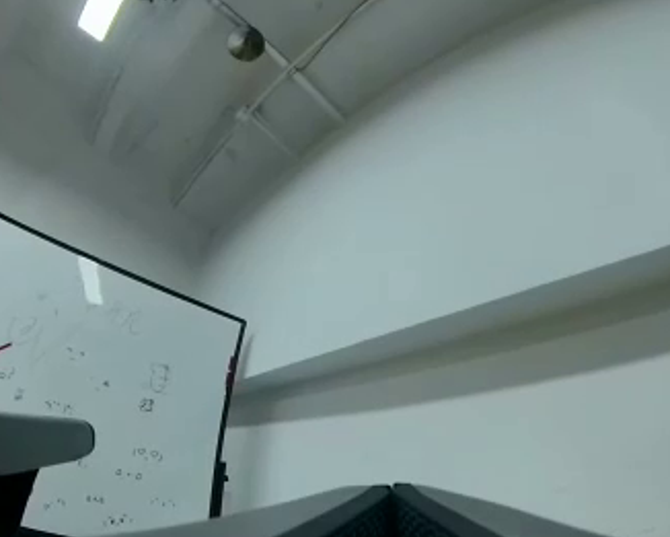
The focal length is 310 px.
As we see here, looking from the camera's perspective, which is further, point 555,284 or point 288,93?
point 288,93

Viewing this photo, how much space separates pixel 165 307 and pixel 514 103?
137.1cm

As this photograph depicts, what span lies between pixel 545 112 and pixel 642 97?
0.275m

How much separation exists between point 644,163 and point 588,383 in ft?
1.646

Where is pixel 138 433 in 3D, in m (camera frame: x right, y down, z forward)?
(-0.640, 0.480, 0.833)

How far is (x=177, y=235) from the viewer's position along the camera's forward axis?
8.632 ft

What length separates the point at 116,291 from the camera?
100.1cm

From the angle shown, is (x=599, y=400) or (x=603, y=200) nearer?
(x=599, y=400)

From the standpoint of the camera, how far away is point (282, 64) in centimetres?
160.8

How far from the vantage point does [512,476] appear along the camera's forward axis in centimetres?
48.1

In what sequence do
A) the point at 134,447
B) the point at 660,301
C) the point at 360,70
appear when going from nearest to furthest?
the point at 660,301 < the point at 134,447 < the point at 360,70

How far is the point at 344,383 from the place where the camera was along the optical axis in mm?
975

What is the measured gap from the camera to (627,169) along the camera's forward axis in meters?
0.494

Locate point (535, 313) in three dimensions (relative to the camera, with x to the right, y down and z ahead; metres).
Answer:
(0.446, 0.088, 0.597)

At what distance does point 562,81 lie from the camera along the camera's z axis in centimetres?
78.0

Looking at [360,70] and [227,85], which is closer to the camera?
[360,70]

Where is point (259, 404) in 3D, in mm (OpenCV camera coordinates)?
(-348, 584, 1284)

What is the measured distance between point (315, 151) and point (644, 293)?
5.952 ft

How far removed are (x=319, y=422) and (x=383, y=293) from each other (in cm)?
50.7

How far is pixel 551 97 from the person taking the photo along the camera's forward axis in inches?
30.38

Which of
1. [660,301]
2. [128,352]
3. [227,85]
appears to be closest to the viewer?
[660,301]

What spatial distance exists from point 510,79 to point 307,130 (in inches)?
50.92

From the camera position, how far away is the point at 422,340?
2.482 feet
